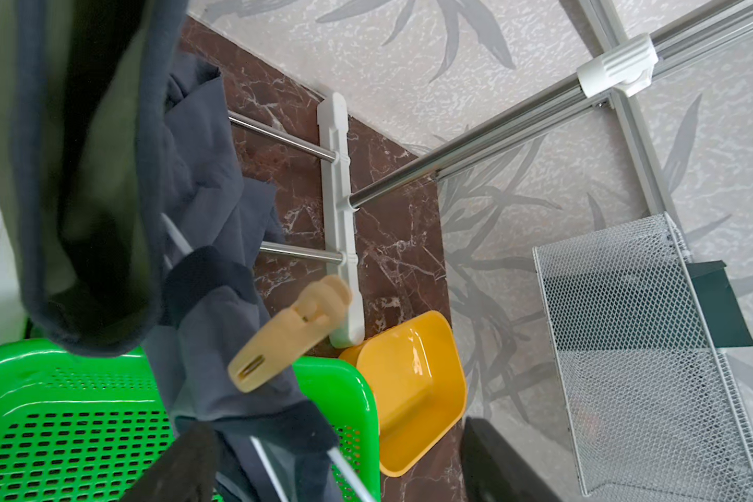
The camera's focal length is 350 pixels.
The z-distance from the camera to the basket @ 18,446 is 276 mm.
Relative to the end effector, the basket @ 18,446 falls on the left.
In end-effector coordinates, the vertical delta from the gripper's pointing axis to the basket @ 18,446 is 173 mm down.
